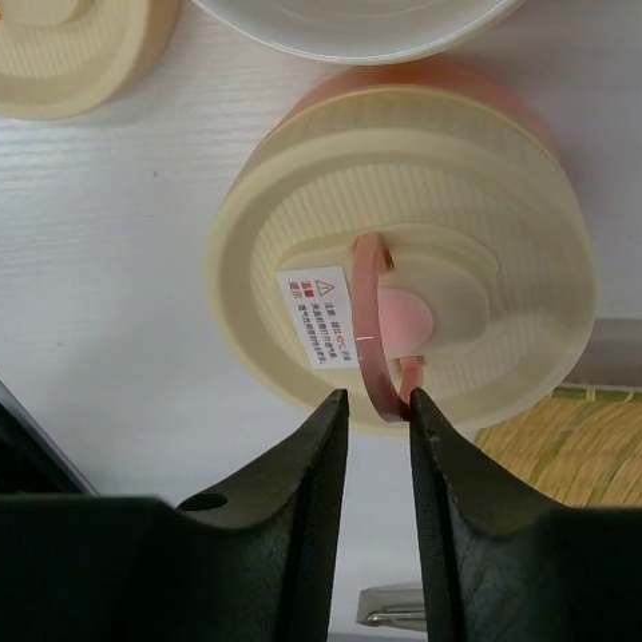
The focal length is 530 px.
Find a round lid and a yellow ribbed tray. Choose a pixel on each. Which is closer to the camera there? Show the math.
Round lid: at (417, 177), depth ≈ 13.0 cm
Yellow ribbed tray: at (590, 447), depth ≈ 27.0 cm
Comparison: 13.0 < 27.0
Closer to the camera: round lid
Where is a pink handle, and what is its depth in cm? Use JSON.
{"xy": [372, 261], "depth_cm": 13.6}
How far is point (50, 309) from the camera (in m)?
0.27
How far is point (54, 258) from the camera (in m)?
0.24
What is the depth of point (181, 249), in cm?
23.0
